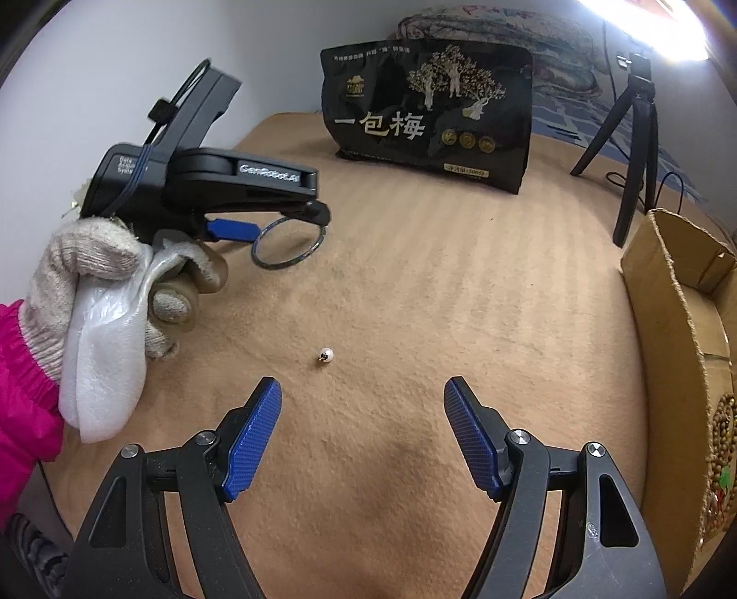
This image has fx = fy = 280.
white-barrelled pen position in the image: no white-barrelled pen visible
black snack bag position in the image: <429, 115>
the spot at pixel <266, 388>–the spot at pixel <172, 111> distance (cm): 14.8
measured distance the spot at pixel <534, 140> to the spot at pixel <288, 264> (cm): 39.4
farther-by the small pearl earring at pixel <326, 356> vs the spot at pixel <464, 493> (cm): 5.5
